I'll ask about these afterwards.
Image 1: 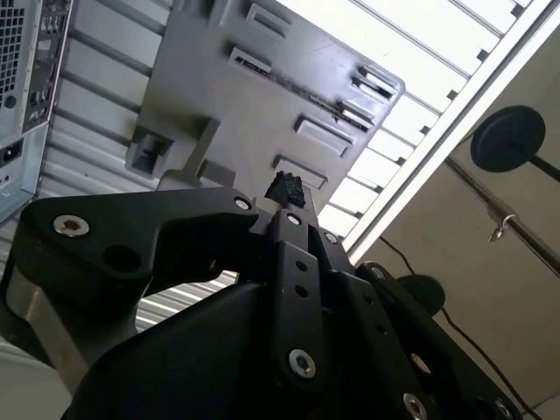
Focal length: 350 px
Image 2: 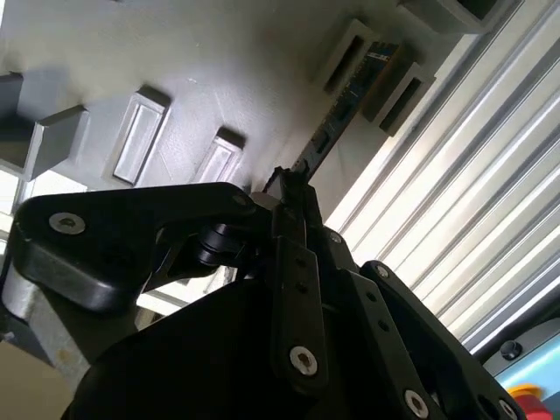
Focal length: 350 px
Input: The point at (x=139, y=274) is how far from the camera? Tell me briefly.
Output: Depth: 7.0 cm.
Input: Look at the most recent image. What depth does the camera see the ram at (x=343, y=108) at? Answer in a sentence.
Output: That's 14.8 cm.
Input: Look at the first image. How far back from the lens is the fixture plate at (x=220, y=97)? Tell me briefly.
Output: 32.9 cm, roughly.
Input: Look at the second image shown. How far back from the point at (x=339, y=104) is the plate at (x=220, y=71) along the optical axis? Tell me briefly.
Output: Approximately 3.3 cm.
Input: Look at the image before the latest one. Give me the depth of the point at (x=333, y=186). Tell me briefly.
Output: Close to 37.9 cm.
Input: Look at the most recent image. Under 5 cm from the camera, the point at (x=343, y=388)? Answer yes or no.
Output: No
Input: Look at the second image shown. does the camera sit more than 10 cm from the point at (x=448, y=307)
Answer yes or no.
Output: Yes
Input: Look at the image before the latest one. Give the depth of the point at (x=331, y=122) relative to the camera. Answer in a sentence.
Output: That's 33.9 cm.
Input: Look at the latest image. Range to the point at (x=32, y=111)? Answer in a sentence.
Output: It's roughly 19.1 cm from the lens.
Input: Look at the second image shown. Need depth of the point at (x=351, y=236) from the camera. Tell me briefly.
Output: Looks like 24.7 cm.
